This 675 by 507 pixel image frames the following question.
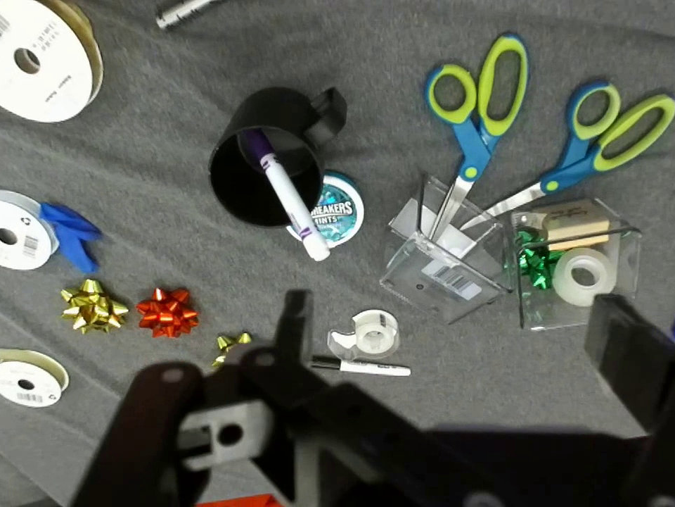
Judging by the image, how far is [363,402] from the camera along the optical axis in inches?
3.69

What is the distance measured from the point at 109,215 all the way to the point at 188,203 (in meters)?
0.084

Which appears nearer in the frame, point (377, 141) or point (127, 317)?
point (377, 141)

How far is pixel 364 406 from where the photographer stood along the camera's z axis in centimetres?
9.2

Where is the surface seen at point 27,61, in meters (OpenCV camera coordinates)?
(-0.252, -0.156, 0.433)

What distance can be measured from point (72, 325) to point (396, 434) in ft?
2.033

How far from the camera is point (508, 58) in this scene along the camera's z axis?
0.410m

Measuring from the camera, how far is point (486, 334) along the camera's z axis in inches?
23.09

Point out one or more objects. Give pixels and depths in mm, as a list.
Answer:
- black-capped marker [377, 369]: 625 mm
- small tape dispenser [375, 332]: 580 mm
- black mug [271, 108]: 404 mm
- mint tin [342, 211]: 484 mm

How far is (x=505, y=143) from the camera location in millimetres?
451

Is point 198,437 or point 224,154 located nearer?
point 198,437

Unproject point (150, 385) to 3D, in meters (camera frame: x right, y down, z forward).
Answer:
(-0.038, 0.027, 0.106)

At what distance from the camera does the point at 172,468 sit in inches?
3.34

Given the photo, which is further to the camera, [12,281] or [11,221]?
[12,281]

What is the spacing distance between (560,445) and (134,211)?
49.9 centimetres

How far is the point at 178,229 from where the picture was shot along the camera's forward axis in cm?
53.0

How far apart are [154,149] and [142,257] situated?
0.419ft

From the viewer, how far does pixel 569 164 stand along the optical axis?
0.451m
